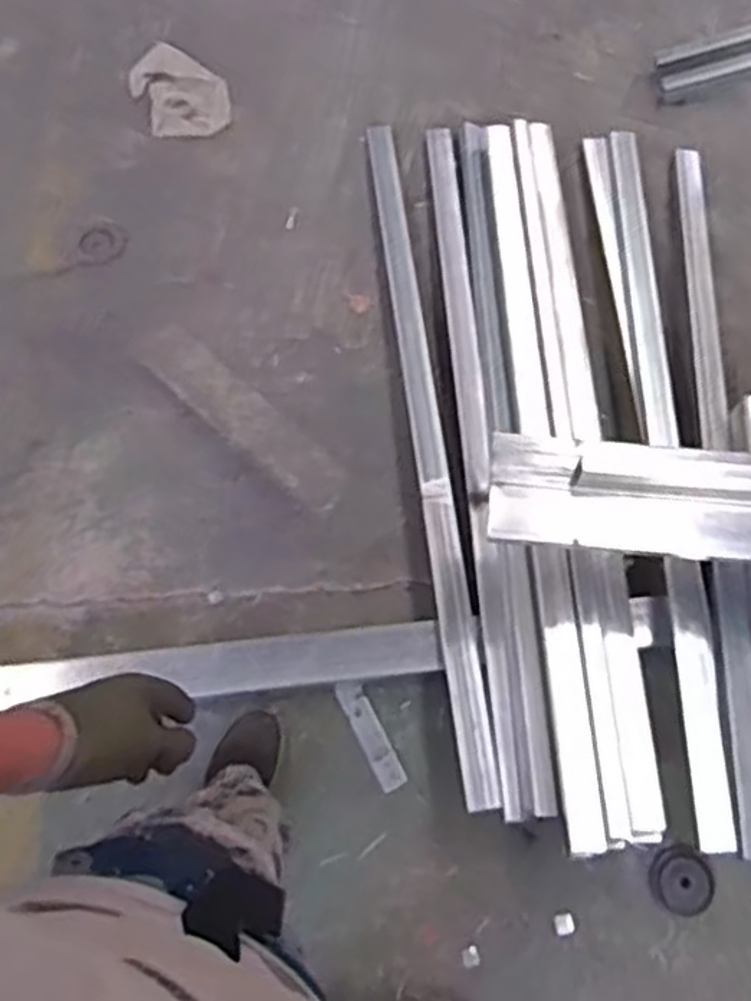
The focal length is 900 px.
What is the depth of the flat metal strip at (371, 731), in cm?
140.7
